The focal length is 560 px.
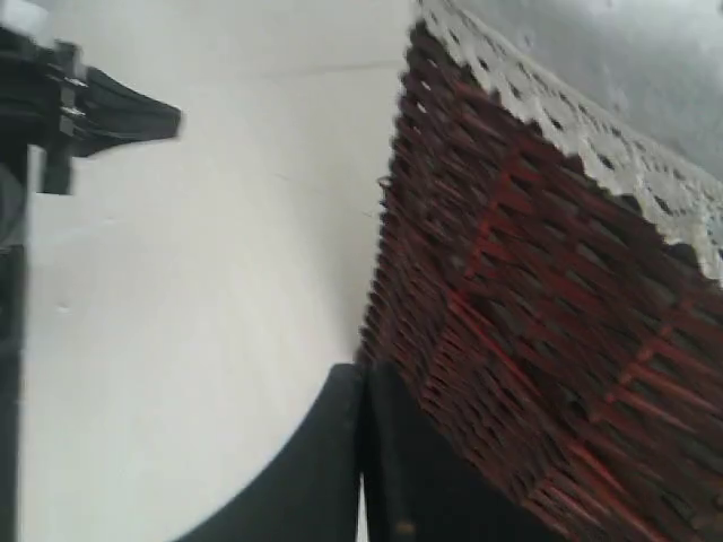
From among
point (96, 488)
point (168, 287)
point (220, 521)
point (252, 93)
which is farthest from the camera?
point (252, 93)

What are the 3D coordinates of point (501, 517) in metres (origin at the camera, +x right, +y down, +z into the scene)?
(0.016, 0.031, 0.065)

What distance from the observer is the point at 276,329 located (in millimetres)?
504

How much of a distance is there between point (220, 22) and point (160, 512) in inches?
30.06

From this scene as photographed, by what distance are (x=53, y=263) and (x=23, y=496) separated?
0.219m

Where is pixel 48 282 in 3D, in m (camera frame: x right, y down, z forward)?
(-0.283, 0.031, 0.510)

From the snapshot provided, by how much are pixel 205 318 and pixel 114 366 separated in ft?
0.270

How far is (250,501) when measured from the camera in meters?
0.068

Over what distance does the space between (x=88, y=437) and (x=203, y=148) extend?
369 mm

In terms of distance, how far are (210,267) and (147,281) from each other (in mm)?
59

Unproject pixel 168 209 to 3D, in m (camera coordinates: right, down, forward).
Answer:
(-0.203, -0.042, 0.595)

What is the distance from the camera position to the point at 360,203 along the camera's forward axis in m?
0.635

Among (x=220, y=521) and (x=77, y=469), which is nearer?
(x=220, y=521)

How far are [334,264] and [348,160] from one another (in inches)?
6.93

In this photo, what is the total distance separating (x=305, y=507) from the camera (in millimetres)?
67

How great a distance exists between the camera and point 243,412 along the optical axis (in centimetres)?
44.6

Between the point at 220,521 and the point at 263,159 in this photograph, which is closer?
the point at 220,521

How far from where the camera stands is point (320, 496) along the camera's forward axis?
0.070 metres

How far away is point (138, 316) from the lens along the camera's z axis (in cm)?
49.6

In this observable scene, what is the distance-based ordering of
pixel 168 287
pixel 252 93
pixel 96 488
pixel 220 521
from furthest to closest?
pixel 252 93, pixel 168 287, pixel 96 488, pixel 220 521

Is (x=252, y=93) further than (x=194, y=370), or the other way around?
(x=252, y=93)

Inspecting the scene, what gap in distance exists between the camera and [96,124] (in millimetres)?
406

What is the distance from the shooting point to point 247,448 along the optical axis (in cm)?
42.6
